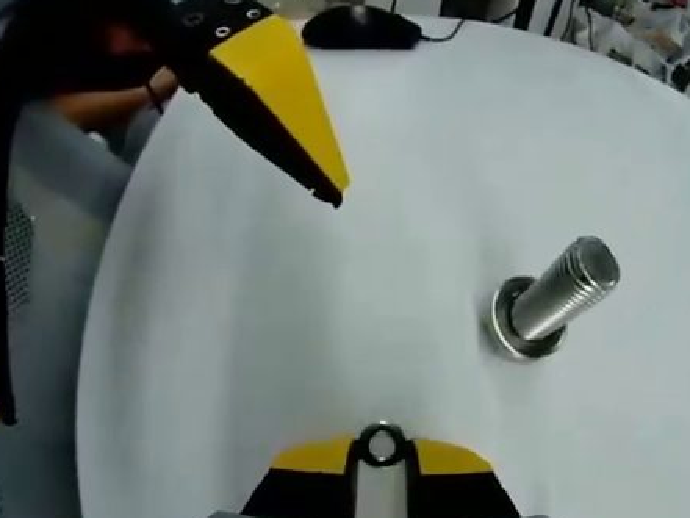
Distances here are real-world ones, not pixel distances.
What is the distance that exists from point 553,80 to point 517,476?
1.083 ft

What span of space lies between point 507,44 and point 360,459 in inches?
15.73

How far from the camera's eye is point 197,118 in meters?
0.23

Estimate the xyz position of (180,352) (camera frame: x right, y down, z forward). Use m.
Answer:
(-0.079, 0.042, 0.139)

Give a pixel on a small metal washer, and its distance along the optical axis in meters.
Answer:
(380,445), 0.115 meters

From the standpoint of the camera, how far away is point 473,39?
27.9 cm

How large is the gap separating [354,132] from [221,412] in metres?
0.17

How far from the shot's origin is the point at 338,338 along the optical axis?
5.45 inches

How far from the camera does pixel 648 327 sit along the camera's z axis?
12.6cm

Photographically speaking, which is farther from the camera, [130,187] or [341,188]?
[130,187]

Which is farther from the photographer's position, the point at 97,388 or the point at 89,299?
the point at 89,299

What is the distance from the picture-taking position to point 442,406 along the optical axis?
12.1cm

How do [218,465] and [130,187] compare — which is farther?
[130,187]

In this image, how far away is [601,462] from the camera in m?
0.10

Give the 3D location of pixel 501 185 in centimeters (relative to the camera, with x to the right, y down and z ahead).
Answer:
(9.0, -4.5, 17.5)

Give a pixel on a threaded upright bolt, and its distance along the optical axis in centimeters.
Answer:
(556,296), 8.8 centimeters

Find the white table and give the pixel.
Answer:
[449, 118]

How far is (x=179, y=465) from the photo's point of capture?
113mm

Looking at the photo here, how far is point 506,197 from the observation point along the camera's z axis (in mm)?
171
